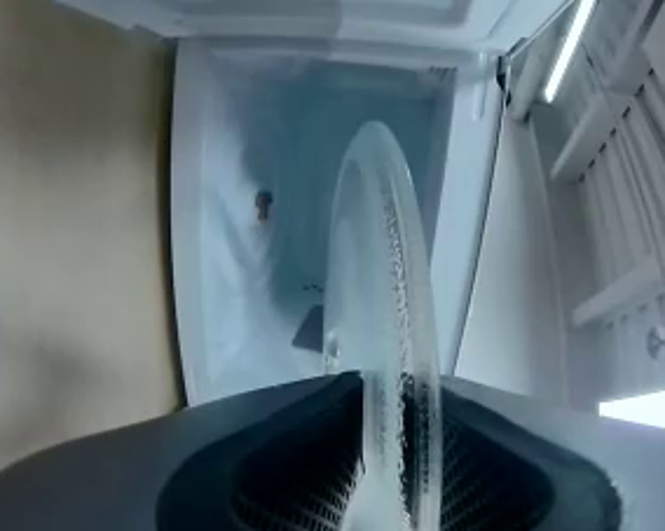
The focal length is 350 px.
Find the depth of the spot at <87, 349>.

~9.2 inches

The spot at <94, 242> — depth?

~9.0 inches

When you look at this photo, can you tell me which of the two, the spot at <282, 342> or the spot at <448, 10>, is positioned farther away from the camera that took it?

the spot at <282, 342>

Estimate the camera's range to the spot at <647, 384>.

~81.6 inches

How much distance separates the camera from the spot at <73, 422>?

~8.8 inches

